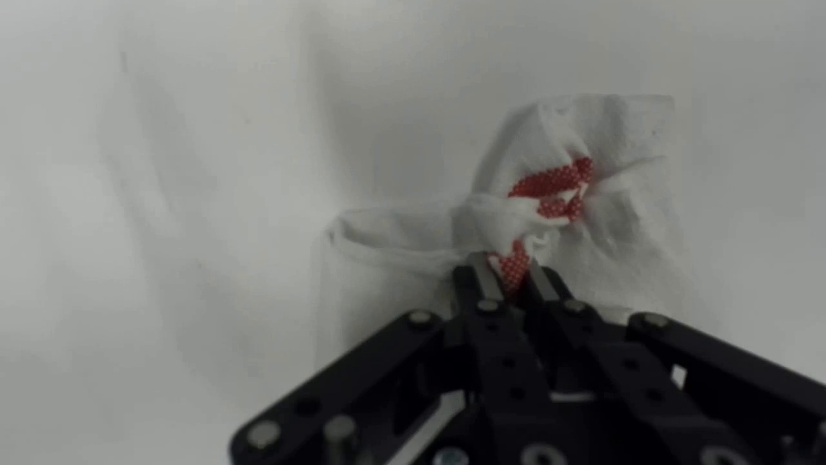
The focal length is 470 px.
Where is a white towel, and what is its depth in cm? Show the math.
Position in the image: (566, 207)
Endpoints: (322, 248), (670, 199)
Span in the image = √((670 − 322)² + (248 − 199)²) = 351 px
Real span ≈ 13.1 cm
Depth = focal length × real span / span in the image = 470 × 13.1 / 351 = 17.5 cm
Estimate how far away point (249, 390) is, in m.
0.211
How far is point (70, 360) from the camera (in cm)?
21.5
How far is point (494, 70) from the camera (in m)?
0.164
